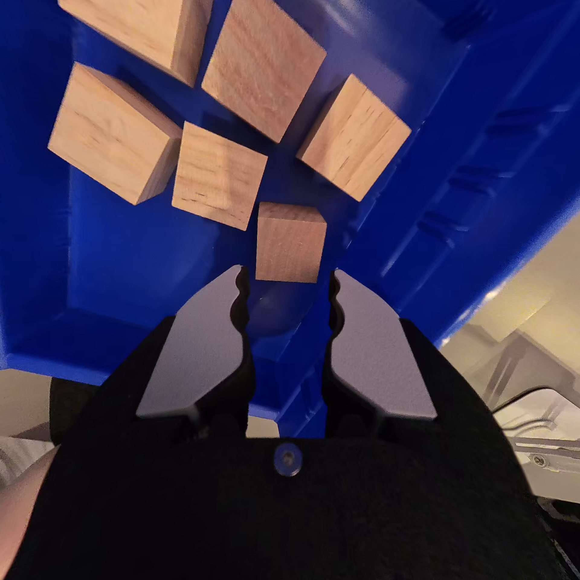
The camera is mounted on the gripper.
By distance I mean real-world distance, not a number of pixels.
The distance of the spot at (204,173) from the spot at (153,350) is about 86 mm.
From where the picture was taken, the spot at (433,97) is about 140 mm away.
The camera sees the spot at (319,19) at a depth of 121 mm.
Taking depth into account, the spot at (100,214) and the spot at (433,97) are 217 mm apart.
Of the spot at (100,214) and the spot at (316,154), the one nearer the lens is the spot at (316,154).
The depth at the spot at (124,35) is 92 mm.
